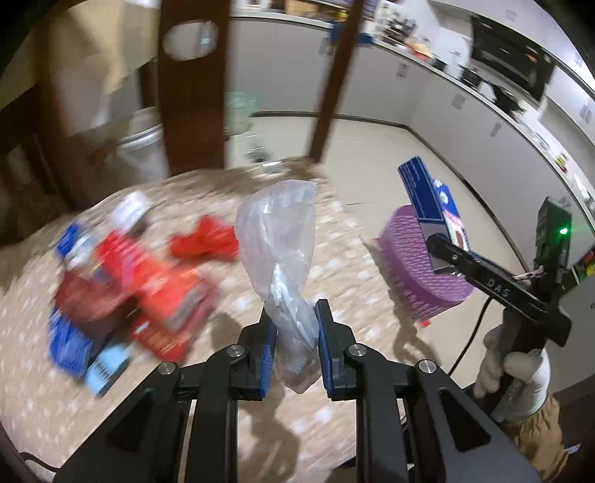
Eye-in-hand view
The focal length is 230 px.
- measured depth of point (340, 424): 16 cm
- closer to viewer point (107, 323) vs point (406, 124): Point (107, 323)
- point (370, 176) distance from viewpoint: 117 cm
